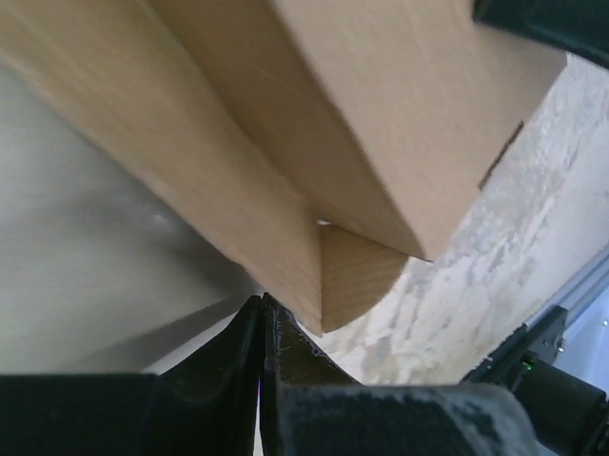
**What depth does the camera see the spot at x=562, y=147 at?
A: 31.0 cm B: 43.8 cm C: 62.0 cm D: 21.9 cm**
A: 31.0 cm

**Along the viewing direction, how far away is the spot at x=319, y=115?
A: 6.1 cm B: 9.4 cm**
B: 9.4 cm

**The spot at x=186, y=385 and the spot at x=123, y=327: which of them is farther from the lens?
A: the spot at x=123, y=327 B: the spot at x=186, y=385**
A: the spot at x=123, y=327

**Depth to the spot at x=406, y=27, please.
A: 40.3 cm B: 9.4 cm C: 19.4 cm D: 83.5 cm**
B: 9.4 cm

